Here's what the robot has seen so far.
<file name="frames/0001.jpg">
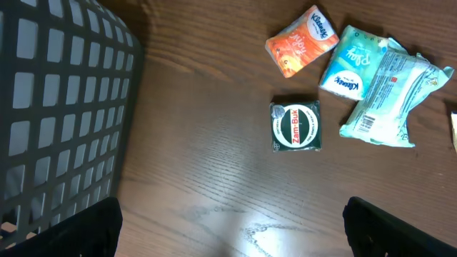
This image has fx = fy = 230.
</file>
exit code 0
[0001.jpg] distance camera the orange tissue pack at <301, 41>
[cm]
26.9
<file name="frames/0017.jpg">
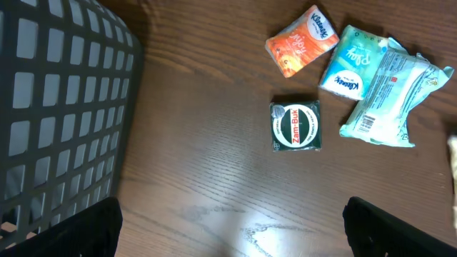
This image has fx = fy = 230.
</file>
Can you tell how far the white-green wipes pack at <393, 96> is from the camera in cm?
25.9
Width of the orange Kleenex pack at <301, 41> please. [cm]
5.0
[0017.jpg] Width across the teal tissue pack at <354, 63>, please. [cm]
5.2
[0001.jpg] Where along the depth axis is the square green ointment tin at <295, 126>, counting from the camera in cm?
29.5
